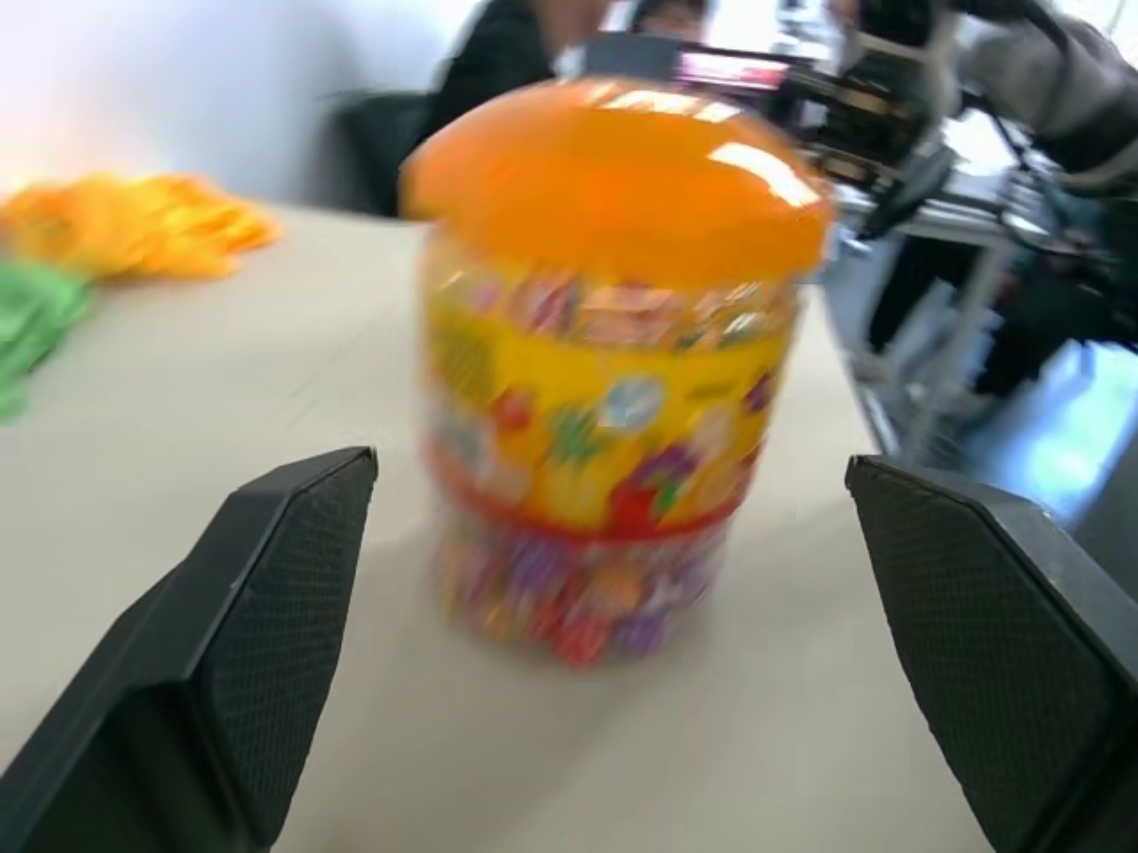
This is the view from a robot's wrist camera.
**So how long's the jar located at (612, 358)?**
Approximately 21.3 centimeters.

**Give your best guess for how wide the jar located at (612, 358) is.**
12.3 centimeters wide.

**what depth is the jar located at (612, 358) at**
Its depth is about 20.3 centimeters.

